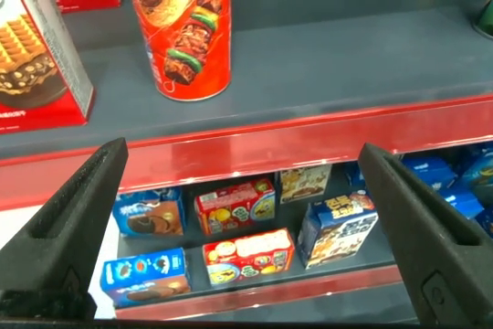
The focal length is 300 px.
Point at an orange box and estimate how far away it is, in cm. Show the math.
Pixel: (244, 257)
Edges: (206, 265), (294, 247)
Size in the image = sqrt((294 - 206)^2 + (265 - 247)^2) = 90 px
Real size ≈ 14.9 cm
Depth = focal length * real size / size in the image = 300 * 14.9 / 90 = 49.7 cm
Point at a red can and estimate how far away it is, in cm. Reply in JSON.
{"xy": [185, 26], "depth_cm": 20.4}
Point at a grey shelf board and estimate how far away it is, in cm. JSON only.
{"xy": [403, 56], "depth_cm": 27.2}
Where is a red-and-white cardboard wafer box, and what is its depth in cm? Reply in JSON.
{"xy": [9, 83], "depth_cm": 20.3}
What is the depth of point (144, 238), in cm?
60.7
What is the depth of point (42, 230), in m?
0.082
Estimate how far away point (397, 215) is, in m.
0.097
